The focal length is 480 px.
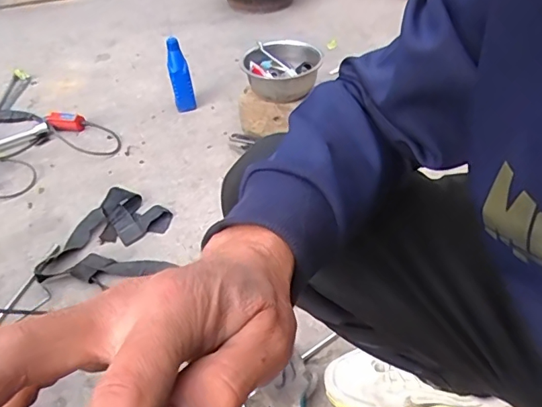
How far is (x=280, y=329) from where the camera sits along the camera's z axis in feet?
0.645

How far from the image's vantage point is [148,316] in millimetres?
173

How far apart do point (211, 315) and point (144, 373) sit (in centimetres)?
3.7

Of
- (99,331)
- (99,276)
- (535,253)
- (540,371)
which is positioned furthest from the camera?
(99,276)

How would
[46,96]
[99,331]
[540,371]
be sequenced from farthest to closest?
[46,96], [540,371], [99,331]

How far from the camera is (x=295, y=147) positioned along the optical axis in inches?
13.17

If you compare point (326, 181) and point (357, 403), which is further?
point (357, 403)

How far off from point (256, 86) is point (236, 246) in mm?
857

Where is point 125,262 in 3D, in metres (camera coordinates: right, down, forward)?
(-0.269, 0.109, 0.891)

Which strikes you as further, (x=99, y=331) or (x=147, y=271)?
(x=147, y=271)

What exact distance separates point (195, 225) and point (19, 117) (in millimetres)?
664

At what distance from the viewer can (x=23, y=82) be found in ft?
4.680

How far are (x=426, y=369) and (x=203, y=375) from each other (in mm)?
440

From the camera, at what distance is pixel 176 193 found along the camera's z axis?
1.028 metres

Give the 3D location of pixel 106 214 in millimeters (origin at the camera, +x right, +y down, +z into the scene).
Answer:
(-331, 22, 966)

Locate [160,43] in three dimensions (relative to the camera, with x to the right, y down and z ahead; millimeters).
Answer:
(-382, -552, 1648)

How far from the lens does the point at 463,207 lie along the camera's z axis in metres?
0.488

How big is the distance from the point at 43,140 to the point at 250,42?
76.7 centimetres

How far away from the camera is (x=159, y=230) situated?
0.943m

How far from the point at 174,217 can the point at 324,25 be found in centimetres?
100.3

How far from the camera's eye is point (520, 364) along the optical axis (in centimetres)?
43.6

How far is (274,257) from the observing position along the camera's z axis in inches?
9.98

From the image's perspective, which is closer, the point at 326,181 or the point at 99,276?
the point at 326,181
